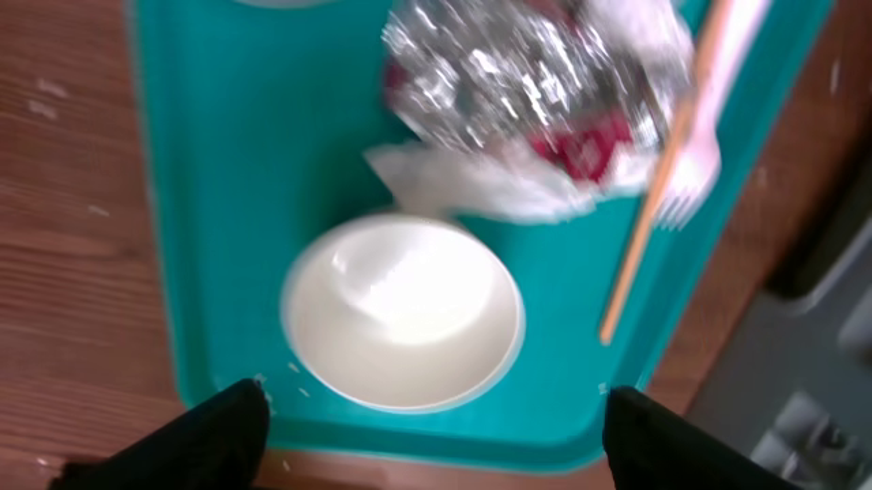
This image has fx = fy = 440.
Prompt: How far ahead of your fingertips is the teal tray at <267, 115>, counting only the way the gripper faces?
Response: Looks like 16.0 cm.

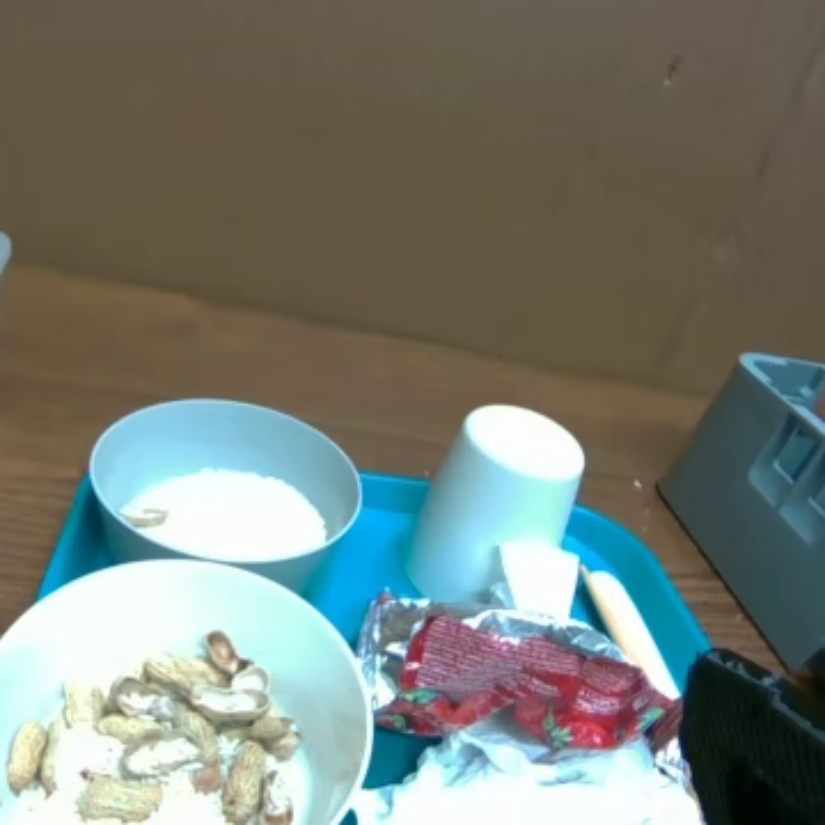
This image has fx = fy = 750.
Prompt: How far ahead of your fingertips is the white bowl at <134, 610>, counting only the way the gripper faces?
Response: Looks like 13.8 cm.

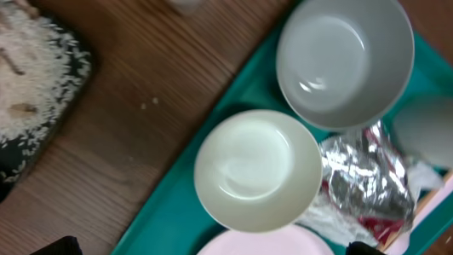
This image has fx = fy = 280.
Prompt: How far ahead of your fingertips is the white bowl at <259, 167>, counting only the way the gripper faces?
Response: Looks like 19.0 cm.

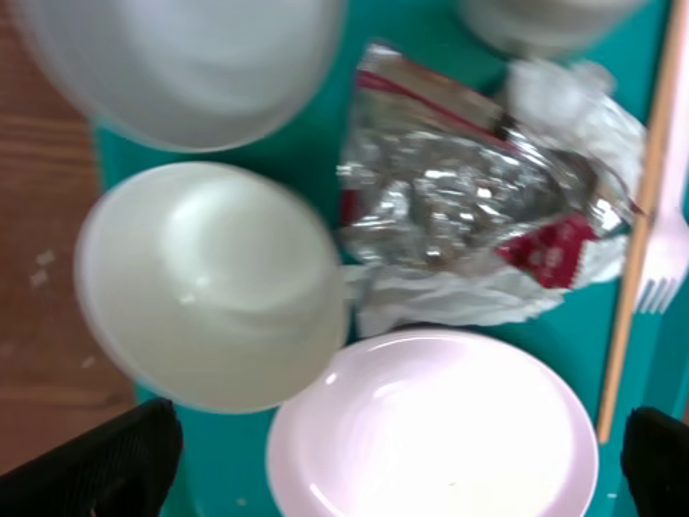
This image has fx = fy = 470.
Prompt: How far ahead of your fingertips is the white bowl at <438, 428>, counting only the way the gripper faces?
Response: Looks like 13.3 cm.

